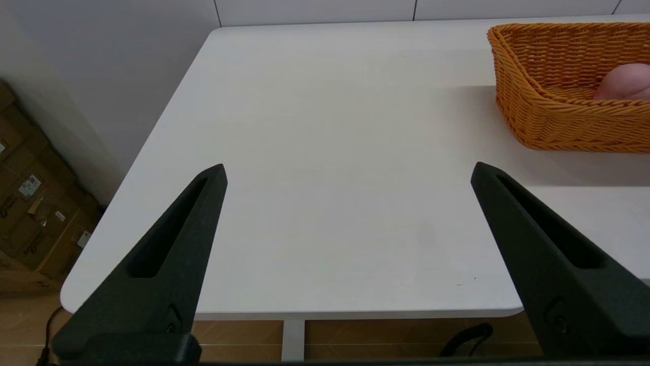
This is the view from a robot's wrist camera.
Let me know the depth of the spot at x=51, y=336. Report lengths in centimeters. About 100.2 centimeters.
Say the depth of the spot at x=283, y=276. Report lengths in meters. About 0.300 meters.
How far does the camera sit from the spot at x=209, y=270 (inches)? About 12.0 inches.
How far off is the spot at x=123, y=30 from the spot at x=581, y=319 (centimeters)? About 88.6 centimeters.
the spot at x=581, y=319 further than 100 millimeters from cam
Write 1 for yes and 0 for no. 0
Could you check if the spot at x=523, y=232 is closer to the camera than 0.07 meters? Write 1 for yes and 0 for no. 0
